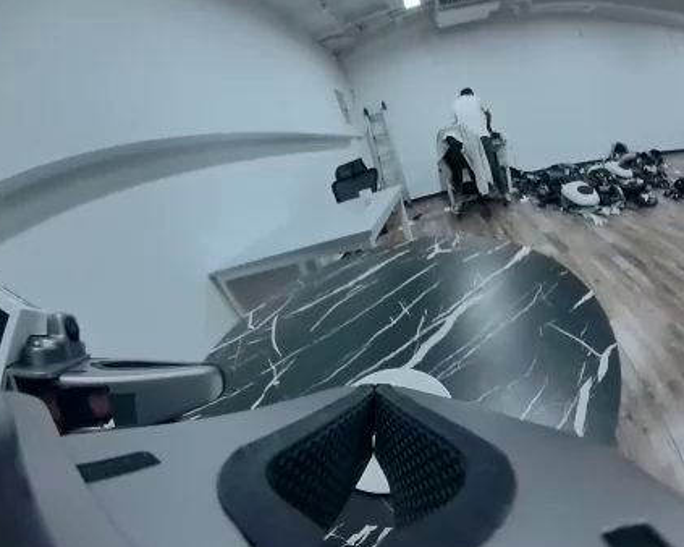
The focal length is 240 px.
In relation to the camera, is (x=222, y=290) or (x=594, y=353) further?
(x=222, y=290)

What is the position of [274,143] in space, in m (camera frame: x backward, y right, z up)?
(-1.979, -0.622, 1.130)

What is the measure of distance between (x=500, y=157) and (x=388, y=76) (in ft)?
7.824

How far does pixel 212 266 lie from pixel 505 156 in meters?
3.530

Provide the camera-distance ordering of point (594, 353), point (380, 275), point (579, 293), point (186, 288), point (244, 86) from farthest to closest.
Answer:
point (244, 86)
point (186, 288)
point (380, 275)
point (579, 293)
point (594, 353)

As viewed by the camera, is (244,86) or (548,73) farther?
(548,73)

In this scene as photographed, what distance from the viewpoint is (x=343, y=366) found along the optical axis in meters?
0.371

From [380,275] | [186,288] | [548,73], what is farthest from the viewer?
[548,73]

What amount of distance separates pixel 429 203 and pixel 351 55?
300.7 centimetres

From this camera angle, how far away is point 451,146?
2255mm

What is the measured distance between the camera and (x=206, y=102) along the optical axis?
1249mm

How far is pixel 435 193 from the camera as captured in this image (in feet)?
13.193

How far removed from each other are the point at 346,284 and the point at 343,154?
3191 millimetres

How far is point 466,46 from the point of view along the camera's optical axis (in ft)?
8.794

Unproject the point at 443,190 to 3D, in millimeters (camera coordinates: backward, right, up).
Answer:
(-3941, 1791, 1488)

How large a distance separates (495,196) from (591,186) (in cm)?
120.9

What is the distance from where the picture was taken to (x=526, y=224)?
195.6 cm

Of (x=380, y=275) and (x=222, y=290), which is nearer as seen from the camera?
(x=380, y=275)

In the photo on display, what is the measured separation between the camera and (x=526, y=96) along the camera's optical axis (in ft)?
8.724

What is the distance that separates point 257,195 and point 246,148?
37.3 cm

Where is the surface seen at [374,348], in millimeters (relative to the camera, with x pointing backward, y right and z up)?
(-380, 50, -121)

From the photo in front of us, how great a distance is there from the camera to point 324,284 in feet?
2.239

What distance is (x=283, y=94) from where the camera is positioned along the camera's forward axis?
198.9 centimetres
